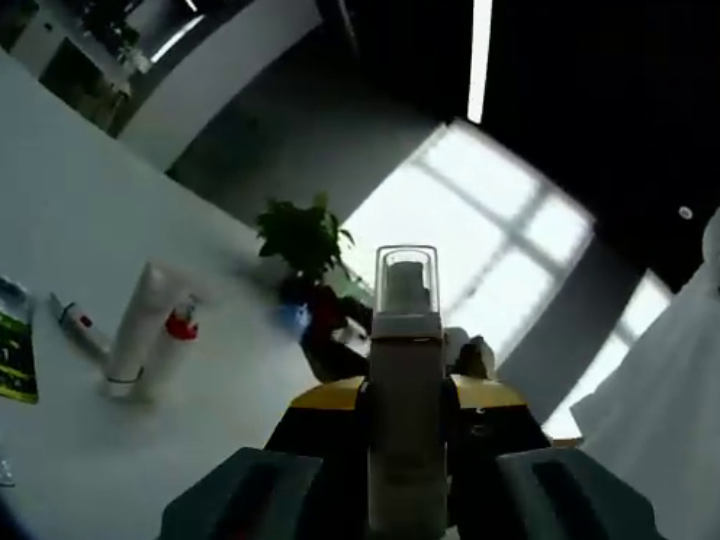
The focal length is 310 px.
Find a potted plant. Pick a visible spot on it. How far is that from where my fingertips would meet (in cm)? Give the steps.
Where the fingertips would meet: at (391, 367), depth ≈ 12.4 cm
Potted plant: at (301, 235), depth ≈ 102.6 cm
Ahead = object depth − fingertip depth = 102.6 − 12.4 = 90.2 cm
Right of the fingertips ≈ -32.9 cm
Down from the fingertips ≈ -9.5 cm
Distance = √(ahead² + right² + down²) = √(90.2² + (-32.9)² + (-9.5)²) = 96.5 cm
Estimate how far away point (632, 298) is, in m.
2.062
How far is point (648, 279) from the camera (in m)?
2.081
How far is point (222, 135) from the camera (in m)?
2.820
